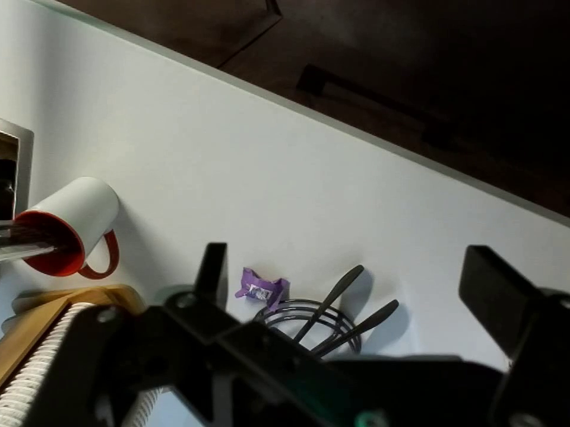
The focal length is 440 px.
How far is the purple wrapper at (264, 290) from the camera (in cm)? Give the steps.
True size ≈ 6.0 cm
Endpoints: (240, 282), (282, 296)
Size in pixels = √((282 − 240)² + (296 − 282)²) = 44 px
Distance from the camera = focal length × true size / size in pixels = 440 × 6.0 / 44 = 60.0 cm
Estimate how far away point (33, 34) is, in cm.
49.1
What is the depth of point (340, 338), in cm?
59.8
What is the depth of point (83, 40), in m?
0.48
